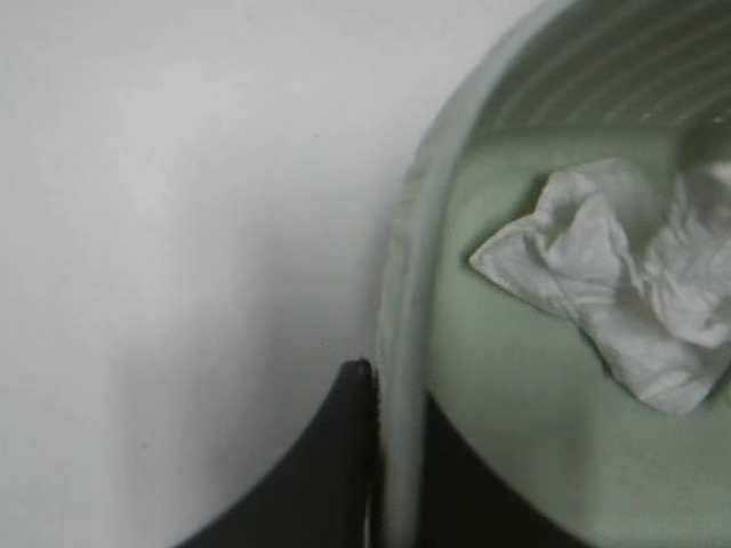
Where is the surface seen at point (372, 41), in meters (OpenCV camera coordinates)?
(0.002, -0.082, 0.214)

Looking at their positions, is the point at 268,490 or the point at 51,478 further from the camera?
the point at 51,478

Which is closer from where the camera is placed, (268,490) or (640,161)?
(268,490)

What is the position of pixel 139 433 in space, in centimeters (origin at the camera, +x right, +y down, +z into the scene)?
(-8.3, 6.4, 20.5)

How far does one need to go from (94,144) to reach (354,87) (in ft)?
0.314

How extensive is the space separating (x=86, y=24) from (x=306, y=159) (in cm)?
8.8

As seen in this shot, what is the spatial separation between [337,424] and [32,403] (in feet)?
0.517

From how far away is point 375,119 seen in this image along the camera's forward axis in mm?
216

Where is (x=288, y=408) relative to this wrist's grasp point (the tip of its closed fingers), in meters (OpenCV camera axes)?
(-0.033, 0.025, 0.094)

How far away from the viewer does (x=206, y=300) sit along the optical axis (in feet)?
0.680

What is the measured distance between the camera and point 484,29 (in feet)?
0.726

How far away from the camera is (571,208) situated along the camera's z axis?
195 millimetres

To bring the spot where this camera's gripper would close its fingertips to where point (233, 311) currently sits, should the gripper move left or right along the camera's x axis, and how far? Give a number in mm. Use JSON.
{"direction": "left", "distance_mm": 53}

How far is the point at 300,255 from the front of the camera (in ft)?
0.698

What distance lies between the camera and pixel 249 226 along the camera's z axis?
0.209m

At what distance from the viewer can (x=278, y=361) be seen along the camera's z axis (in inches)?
8.38

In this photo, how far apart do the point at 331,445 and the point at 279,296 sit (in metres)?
0.131

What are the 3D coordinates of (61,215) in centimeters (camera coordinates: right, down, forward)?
(-10.7, -1.5, 19.7)

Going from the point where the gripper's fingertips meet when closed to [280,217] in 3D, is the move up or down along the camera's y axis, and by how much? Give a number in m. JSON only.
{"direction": "up", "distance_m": 0.048}

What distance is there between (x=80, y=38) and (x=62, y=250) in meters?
0.074

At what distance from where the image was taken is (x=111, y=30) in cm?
19.8

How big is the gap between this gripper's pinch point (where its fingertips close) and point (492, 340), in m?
0.087

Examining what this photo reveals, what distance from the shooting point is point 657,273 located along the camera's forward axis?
0.646 ft

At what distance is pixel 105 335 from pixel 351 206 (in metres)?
0.100
